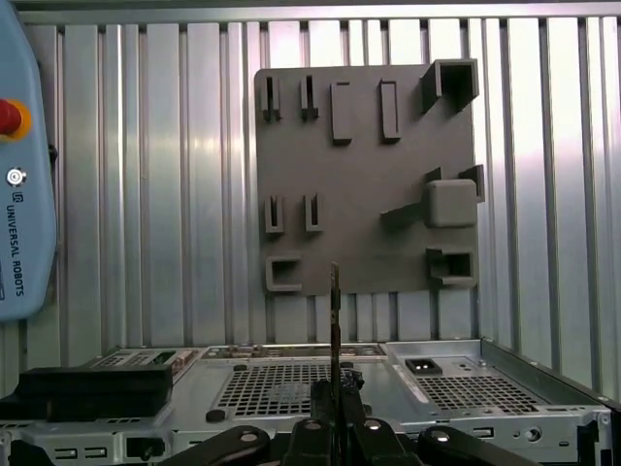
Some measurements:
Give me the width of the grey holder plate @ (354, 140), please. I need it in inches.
That'd be about 7.9 in.
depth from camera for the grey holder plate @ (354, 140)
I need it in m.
0.365 m or so.
